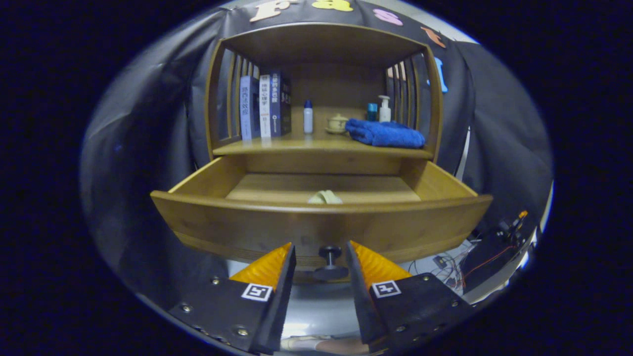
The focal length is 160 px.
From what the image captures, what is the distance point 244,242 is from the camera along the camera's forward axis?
17.0cm

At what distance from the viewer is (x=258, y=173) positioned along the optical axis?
1.591 feet

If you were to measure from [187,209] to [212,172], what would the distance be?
167 millimetres

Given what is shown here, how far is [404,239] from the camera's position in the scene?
164mm

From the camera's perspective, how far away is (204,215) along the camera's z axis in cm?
15.3

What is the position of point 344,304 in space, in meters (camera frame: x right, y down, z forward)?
(0.103, 0.587, 0.499)

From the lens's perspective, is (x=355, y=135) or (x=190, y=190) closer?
(x=190, y=190)

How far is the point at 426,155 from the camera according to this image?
1.059ft

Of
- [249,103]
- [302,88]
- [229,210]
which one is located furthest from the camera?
[302,88]

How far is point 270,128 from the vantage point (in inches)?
18.62

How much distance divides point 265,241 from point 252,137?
41.8 cm

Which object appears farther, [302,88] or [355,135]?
[302,88]

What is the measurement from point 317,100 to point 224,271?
1.01 m

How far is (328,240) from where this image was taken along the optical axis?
161 millimetres

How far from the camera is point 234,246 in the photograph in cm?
17.7

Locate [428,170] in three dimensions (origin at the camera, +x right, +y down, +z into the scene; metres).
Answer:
(0.257, -0.039, 0.324)

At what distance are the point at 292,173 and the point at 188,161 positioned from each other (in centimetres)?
49.2

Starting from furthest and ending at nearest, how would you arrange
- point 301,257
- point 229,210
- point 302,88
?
point 302,88, point 301,257, point 229,210

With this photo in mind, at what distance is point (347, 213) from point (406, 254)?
12.6 cm

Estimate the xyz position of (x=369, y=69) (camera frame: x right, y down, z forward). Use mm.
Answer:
(204, -548, 486)

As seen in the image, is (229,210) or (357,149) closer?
(229,210)

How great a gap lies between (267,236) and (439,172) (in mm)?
348

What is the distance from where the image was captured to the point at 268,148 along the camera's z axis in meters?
0.33
